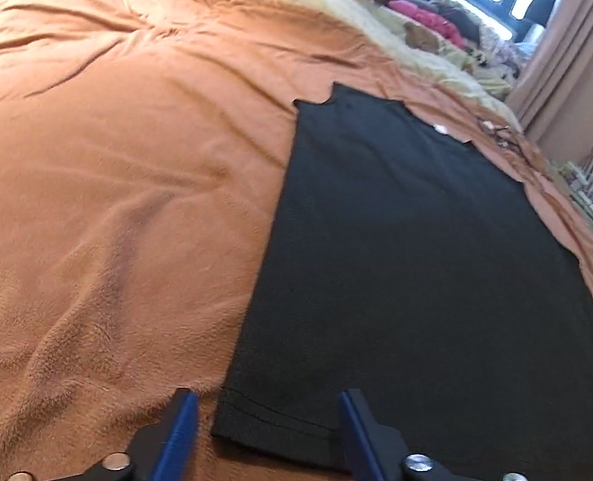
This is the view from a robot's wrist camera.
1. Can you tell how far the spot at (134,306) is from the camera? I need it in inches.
Maybe 5.1 in.
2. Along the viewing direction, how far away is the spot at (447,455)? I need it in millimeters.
Roughly 128 mm from the viewpoint.
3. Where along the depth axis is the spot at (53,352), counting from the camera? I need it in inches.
I'd estimate 3.9 in.
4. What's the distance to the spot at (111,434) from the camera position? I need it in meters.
The spot at (111,434) sits about 0.088 m away.
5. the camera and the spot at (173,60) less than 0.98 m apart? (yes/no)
yes
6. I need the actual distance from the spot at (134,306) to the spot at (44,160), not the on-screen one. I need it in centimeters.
Around 13.8 cm.
